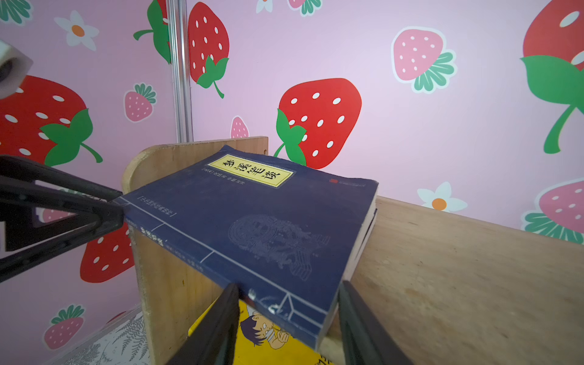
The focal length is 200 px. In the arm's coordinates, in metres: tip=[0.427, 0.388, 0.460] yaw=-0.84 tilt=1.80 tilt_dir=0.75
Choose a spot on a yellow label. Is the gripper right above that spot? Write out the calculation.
Yellow label: at (252, 170)
Going straight down, the gripper lands at: (286, 295)
Error right in the image ≈ -0.036 m
Error up in the image ≈ 0.121 m
Image right, in the arm's axes = (cos(yaw), sin(yaw)) = (cos(-0.84), sin(-0.84)) = (0.667, -0.745)
Image up, in the arm's axes = (-sin(yaw), cos(yaw)) = (0.745, 0.667)
Move = error right × image right + error up × image up = -0.036 × (0.667, -0.745) + 0.121 × (0.745, 0.667) = (0.066, 0.108) m
New position = tip + move = (0.427, 0.388) + (0.066, 0.108) = (0.493, 0.496) m
Length of the move = √(0.066² + 0.108²) = 0.127 m
Lined up (within 0.02 m)? 0.127 ≥ 0.02, so no
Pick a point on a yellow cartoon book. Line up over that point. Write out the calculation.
Yellow cartoon book: at (264, 344)
Going straight down, the gripper lands at: (286, 295)
Error right in the image ≈ -0.011 m
Error up in the image ≈ 0.106 m (as if seen from straight overhead; perspective puts the point's pixel below the landing spot)
Image right, in the arm's axes = (cos(yaw), sin(yaw)) = (cos(-0.84), sin(-0.84)) = (0.667, -0.745)
Image up, in the arm's axes = (-sin(yaw), cos(yaw)) = (0.745, 0.667)
Move = error right × image right + error up × image up = -0.011 × (0.667, -0.745) + 0.106 × (0.745, 0.667) = (0.072, 0.079) m
New position = tip + move = (0.427, 0.388) + (0.072, 0.079) = (0.499, 0.467) m
Length of the move = √(0.072² + 0.079²) = 0.107 m
Already lined up (within 0.02 m)? 0.107 ≥ 0.02, so no
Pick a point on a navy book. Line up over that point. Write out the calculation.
Navy book: at (266, 222)
Going straight down, the gripper lands at: (286, 295)
Error right in the image ≈ -0.015 m
Error up in the image ≈ 0.045 m
Image right, in the arm's axes = (cos(yaw), sin(yaw)) = (cos(-0.84), sin(-0.84)) = (0.667, -0.745)
Image up, in the arm's axes = (-sin(yaw), cos(yaw)) = (0.745, 0.667)
Move = error right × image right + error up × image up = -0.015 × (0.667, -0.745) + 0.045 × (0.745, 0.667) = (0.024, 0.041) m
New position = tip + move = (0.427, 0.388) + (0.024, 0.041) = (0.451, 0.429) m
Length of the move = √(0.024² + 0.041²) = 0.048 m
Already lined up (within 0.02 m)? 0.048 ≥ 0.02, so no
